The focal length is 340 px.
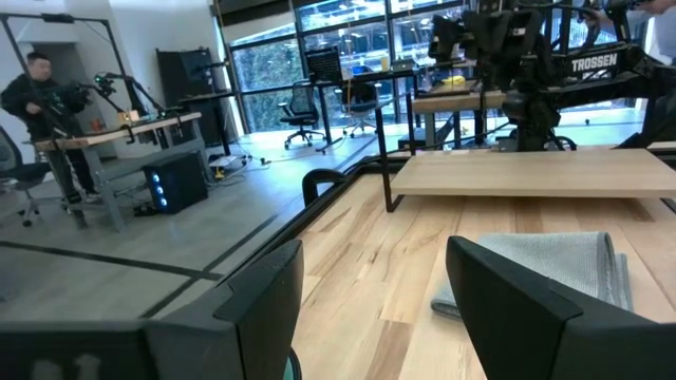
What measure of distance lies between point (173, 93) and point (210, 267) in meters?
2.88

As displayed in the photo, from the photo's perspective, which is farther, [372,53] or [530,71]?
[372,53]

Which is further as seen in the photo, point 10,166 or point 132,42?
point 132,42

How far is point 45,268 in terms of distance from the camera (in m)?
2.55

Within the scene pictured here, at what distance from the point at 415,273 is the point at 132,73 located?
4.74m

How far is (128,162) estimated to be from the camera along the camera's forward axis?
3287 millimetres

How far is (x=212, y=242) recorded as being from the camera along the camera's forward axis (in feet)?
8.54

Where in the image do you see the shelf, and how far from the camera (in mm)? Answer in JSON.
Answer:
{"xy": [533, 174], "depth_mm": 543}

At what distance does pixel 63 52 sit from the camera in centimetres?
375.0

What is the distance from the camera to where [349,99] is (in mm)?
4804

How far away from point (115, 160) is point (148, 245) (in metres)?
1.25

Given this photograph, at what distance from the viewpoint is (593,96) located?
644 millimetres

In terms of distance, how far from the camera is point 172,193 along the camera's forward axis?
10.707ft

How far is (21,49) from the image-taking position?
3420 mm

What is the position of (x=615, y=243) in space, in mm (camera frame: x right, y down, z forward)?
(336, 61, 416)

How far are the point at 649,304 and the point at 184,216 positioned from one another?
3368mm

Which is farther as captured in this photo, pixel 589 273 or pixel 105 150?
pixel 105 150

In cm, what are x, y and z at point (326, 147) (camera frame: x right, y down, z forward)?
(-21.3, -67.3, 498.4)
